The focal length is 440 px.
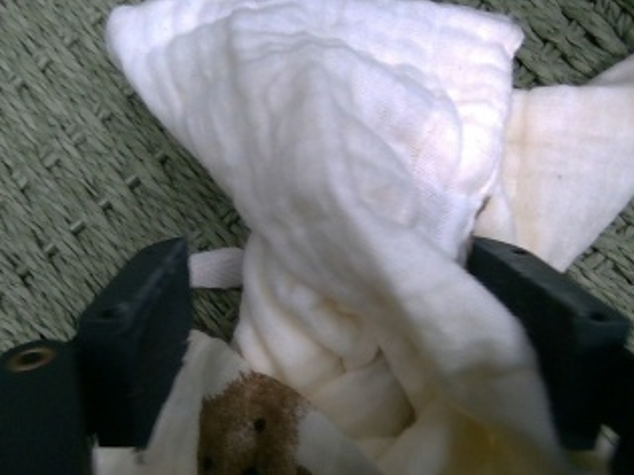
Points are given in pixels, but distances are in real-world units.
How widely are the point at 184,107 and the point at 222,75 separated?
0.011 meters

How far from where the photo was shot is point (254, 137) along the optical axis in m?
0.088

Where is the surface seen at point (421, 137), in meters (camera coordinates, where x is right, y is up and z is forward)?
(0.020, 0.020, 0.088)

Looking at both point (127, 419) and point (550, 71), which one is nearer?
point (127, 419)

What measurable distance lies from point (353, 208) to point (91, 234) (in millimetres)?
87

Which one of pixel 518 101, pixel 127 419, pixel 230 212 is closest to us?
pixel 127 419

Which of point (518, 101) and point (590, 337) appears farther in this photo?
point (518, 101)

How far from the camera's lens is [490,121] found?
0.093 m

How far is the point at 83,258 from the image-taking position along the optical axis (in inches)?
4.96

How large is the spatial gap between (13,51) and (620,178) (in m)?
0.172

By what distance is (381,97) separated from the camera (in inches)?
3.42

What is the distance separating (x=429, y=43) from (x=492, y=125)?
0.022 metres

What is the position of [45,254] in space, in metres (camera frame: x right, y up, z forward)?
(-0.082, -0.005, 0.126)

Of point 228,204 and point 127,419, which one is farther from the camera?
point 228,204

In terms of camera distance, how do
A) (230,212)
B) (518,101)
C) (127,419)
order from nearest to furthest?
(127,419) → (518,101) → (230,212)

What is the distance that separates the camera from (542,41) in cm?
13.0

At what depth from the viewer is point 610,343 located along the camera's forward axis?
0.069 m

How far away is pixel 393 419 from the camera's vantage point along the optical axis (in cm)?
8.8

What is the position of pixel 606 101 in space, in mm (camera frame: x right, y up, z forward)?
(62, 29, 98)

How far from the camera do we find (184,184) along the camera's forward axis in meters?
0.129

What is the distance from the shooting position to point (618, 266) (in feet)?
0.406

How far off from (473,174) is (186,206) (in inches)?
3.14
